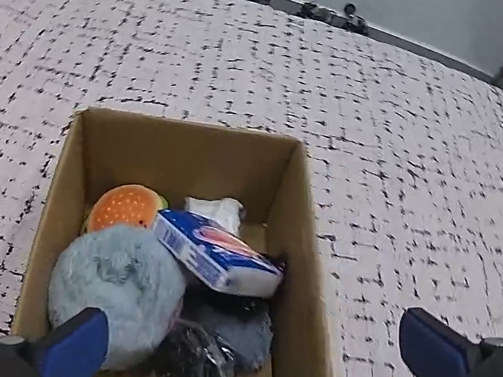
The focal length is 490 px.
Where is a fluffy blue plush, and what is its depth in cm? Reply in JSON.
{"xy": [115, 284], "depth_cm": 26.3}
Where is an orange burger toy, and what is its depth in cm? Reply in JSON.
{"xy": [125, 209], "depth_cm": 32.8}
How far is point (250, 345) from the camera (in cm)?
29.4
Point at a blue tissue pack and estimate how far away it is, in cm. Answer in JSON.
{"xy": [217, 251], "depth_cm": 26.4}
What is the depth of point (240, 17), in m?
0.638
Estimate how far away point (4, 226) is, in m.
0.331
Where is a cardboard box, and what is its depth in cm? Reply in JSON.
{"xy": [302, 219], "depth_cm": 30.0}
